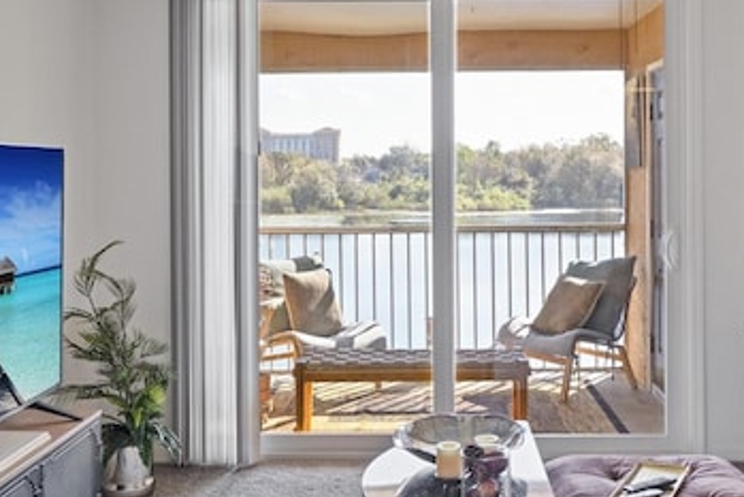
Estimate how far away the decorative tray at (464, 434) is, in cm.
256.6
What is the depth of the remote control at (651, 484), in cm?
240.4
